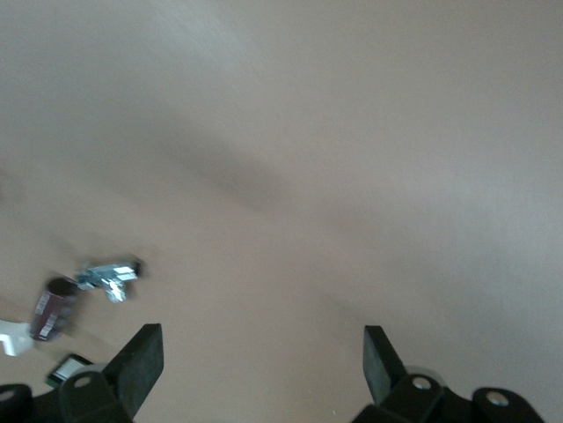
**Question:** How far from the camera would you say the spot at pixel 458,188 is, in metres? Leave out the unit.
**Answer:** 0.288

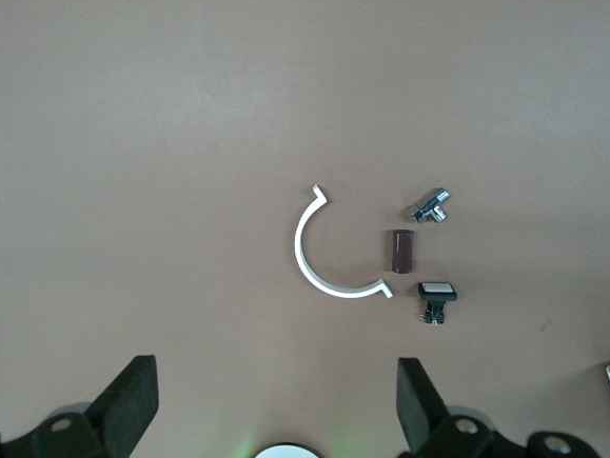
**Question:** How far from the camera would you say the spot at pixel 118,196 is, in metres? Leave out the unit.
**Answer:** 0.633

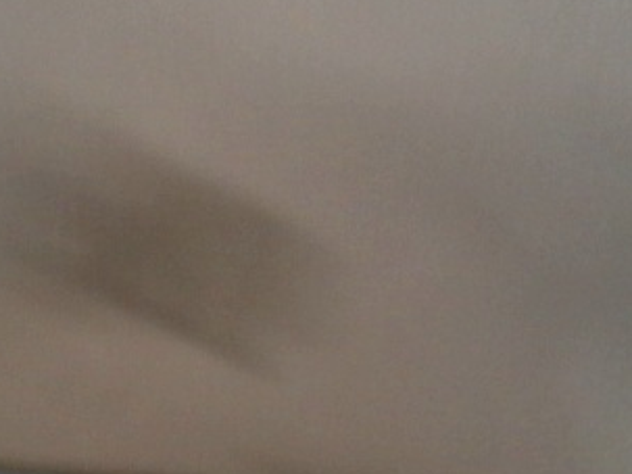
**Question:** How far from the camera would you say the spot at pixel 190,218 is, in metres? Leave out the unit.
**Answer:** 0.204

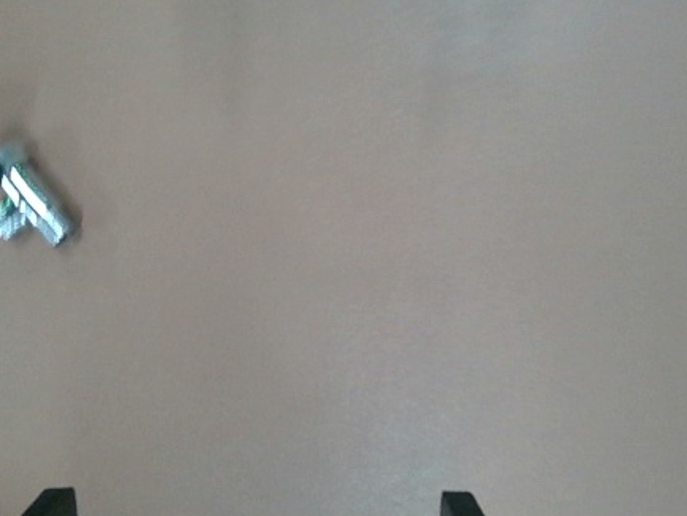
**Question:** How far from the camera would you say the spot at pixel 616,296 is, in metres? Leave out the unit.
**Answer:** 0.320

